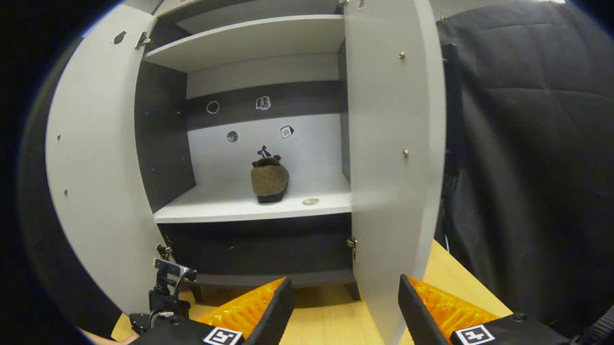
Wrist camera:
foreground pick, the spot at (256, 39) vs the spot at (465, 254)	the spot at (256, 39)
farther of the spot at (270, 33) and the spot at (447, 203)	the spot at (447, 203)
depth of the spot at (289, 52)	56.2 centimetres
